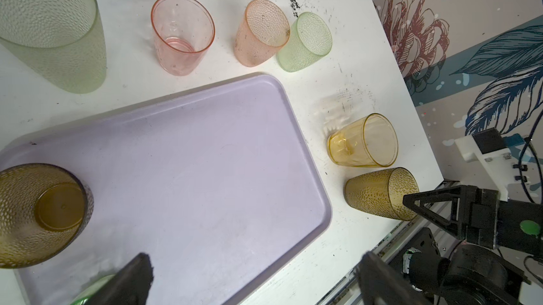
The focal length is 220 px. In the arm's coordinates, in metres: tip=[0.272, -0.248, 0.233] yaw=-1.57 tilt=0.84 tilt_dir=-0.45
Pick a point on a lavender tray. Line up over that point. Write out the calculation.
Lavender tray: pixel (200, 164)
Where the gripper would land: (181, 222)
Error right in the picture ≈ 0.020 m
Error up in the picture ≈ 0.073 m
Picture right, in the arm's axes = (cos(yaw), sin(yaw)) = (cos(-1.57), sin(-1.57)) = (0.001, -1.000)
Picture up, in the arm's axes = (-sin(yaw), cos(yaw)) = (1.000, 0.001)
Move = error right × picture right + error up × picture up = 0.020 × (0.001, -1.000) + 0.073 × (1.000, 0.001) = (0.073, -0.020) m
Goal = tip + move = (0.272, -0.248) + (0.073, -0.020) = (0.345, -0.268) m
Distance to move = √(0.073² + (-0.020)²) = 0.076 m
Lined up to begin with (within 0.02 m)? 0.076 ≥ 0.02, so no
